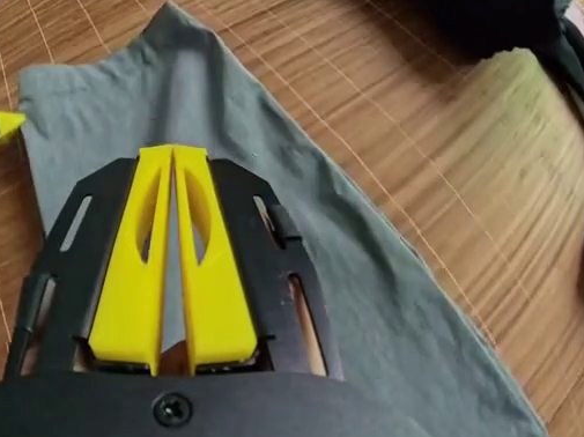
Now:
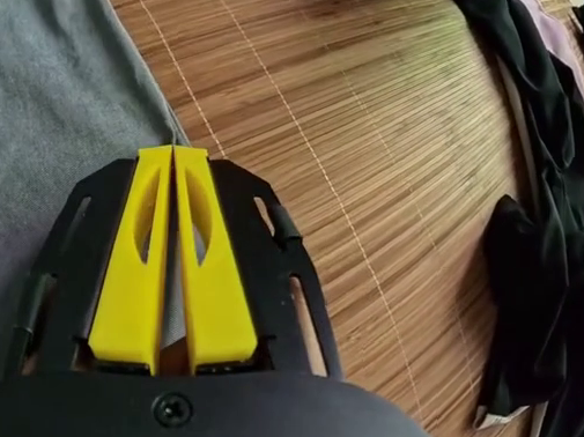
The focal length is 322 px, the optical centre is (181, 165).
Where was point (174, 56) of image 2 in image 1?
[367, 167]
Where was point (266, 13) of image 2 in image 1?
[413, 111]
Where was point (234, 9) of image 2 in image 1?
[391, 113]
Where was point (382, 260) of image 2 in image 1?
[528, 278]
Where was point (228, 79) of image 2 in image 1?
[406, 174]
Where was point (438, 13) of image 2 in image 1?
[519, 64]
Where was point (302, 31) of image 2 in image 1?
[440, 120]
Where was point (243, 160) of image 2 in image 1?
[433, 234]
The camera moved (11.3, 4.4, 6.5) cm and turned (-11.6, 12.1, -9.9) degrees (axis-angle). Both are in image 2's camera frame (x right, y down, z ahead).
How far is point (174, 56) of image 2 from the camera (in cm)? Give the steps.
Match in image 1: (367, 167)
Lens distortion: too large to triangulate
Estimated depth ≈ 21.9 cm
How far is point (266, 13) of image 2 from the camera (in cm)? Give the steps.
Match in image 1: (413, 111)
Lens distortion: too large to triangulate
Estimated depth ≈ 23.5 cm
